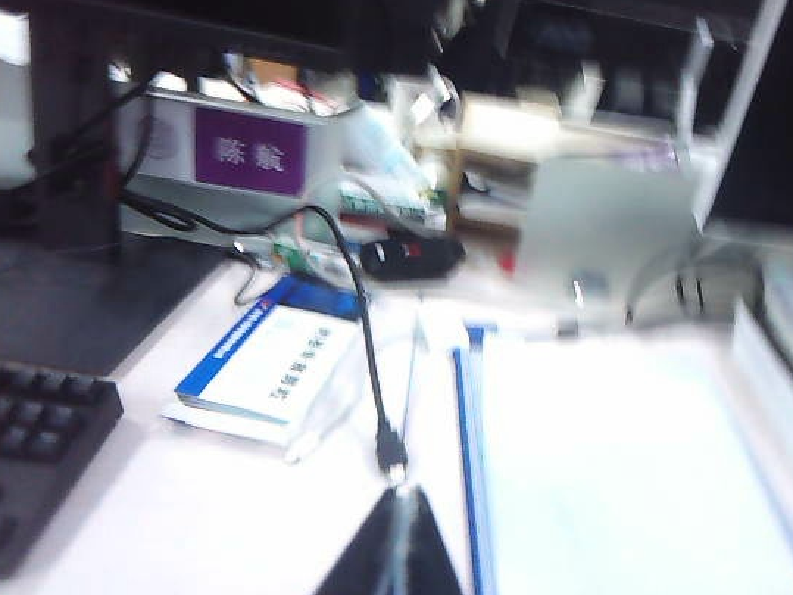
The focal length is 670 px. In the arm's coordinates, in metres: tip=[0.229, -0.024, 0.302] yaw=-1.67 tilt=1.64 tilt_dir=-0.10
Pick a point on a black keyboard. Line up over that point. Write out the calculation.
Black keyboard: at (37, 457)
Spot straight below the gripper: below the picture
Error right in the picture ≈ -0.232 m
Error up in the picture ≈ 0.246 m
Picture right, in the arm's axes = (cos(yaw), sin(yaw)) = (cos(-1.67), sin(-1.67)) = (-0.099, -0.995)
Picture up, in the arm's axes = (-sin(yaw), cos(yaw)) = (0.995, -0.099)
Move = error right × picture right + error up × picture up = -0.232 × (-0.099, -0.995) + 0.246 × (0.995, -0.099) = (0.268, 0.206) m
New position = tip + move = (0.229, -0.024) + (0.268, 0.206) = (0.497, 0.182) m
Distance to move = √(0.268² + 0.206²) = 0.338 m
Already lined up (within 0.02 m)? 0.338 ≥ 0.02, so no
